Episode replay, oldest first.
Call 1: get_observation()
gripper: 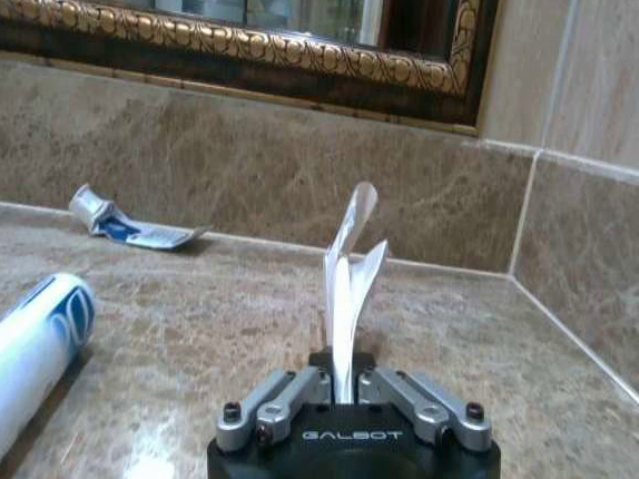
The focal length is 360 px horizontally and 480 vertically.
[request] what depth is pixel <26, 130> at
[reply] around 41.2 cm
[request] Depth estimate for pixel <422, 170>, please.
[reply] around 43.4 cm
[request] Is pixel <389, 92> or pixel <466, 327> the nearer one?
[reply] pixel <466, 327>
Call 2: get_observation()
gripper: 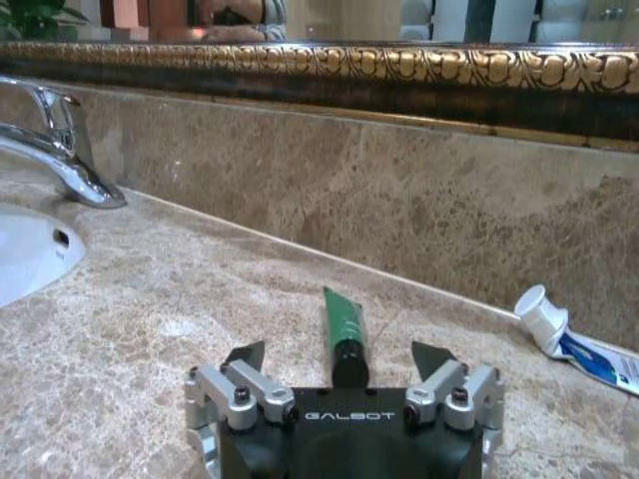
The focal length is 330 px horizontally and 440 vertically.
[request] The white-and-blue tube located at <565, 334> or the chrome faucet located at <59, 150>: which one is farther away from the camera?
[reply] the chrome faucet
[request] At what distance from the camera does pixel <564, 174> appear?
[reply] around 27.6 cm
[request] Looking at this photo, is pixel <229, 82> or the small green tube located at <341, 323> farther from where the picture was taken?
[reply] pixel <229, 82>
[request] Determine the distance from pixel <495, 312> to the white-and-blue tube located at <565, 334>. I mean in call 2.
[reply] around 5.6 cm
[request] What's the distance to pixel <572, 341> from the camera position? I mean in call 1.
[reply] around 34.3 cm
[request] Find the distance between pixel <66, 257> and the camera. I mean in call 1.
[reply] around 34.2 cm
